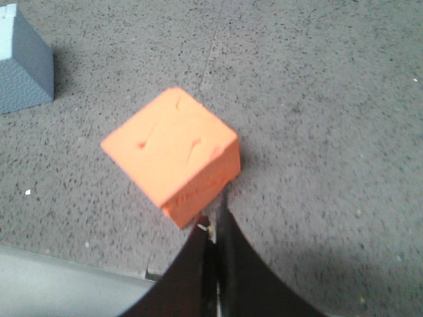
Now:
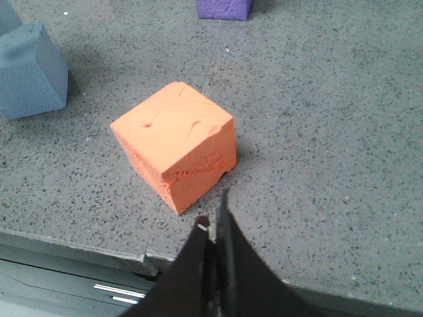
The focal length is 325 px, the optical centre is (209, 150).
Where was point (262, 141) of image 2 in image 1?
[269, 144]
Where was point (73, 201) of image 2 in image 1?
[69, 212]
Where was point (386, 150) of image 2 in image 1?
[404, 156]
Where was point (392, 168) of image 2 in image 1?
[410, 177]
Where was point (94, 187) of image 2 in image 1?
[90, 196]
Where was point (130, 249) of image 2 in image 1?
[131, 266]
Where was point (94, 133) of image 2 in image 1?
[87, 132]
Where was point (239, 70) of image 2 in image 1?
[244, 55]
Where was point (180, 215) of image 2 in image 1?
[181, 229]
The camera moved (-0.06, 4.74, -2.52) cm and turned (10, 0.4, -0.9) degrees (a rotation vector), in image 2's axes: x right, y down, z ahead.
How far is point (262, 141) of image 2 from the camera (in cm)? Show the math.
In image 1: (269, 144)
Lens distortion: small
Corrected for the turn = (269, 144) rotated by (-10, -0.4, 0.9) degrees = (267, 202)
Shift in y = 202 − 141 = 61 px
Pixels from centre = 202 − 150 = 52 px
Depth = (focal length × move down − pixels from centre × move ahead) / shift = (325 × 4.74 − 52 × (-2.52)) / 61 = (1540.5 − (-131.04)) / 61 = 1671.54 / 61 = 27.4 cm
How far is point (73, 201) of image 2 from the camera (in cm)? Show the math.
In image 1: (69, 212)
Lens distortion: small
Corrected for the turn = (69, 212) rotated by (-10, -0.4, 0.9) degrees = (58, 271)
Shift in y = 271 − 201 = 70 px
Pixels from centre = 271 − 150 = 121 px
Depth = (focal length × move down − pixels from centre × move ahead) / shift = (325 × 4.74 − 121 × (-2.52)) / 70 = (1540.5 − (-304.92)) / 70 = 1845.42 / 70 = 26.4 cm
